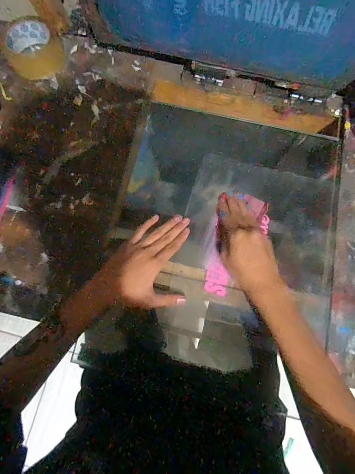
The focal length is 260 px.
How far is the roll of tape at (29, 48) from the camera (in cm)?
51.0
